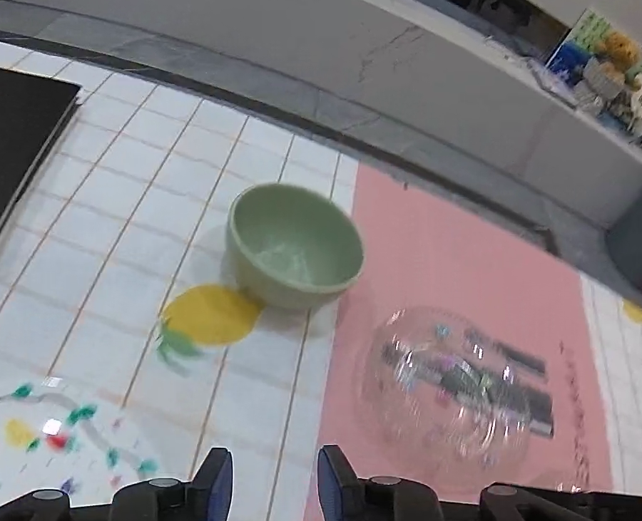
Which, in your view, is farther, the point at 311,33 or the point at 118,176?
the point at 311,33

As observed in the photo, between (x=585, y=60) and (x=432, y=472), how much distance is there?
5.294 feet

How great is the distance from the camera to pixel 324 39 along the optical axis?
4.480ft

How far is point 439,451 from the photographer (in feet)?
1.15

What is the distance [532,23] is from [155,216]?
1.59 metres

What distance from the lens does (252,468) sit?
29.2 centimetres

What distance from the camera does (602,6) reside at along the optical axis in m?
1.39

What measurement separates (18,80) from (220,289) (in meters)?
0.27

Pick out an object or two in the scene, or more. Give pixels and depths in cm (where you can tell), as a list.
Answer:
- pale green bowl [294, 246]: 39.5 cm
- clear glass plate [454, 388]
- pink placemat [464, 256]: 50.8 cm

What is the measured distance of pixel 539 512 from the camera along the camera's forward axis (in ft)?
0.28

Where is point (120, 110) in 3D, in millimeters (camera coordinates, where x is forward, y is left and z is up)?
(456, 181, 143)

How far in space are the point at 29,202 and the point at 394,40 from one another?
1.22 metres

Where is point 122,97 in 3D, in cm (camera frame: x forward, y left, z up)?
(46.9, 18.5, 16.0)

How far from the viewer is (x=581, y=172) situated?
156.1cm

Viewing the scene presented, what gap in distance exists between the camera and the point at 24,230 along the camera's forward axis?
332 millimetres

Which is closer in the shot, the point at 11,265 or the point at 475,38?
the point at 11,265

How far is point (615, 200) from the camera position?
1.61 m

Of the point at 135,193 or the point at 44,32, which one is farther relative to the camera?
the point at 44,32
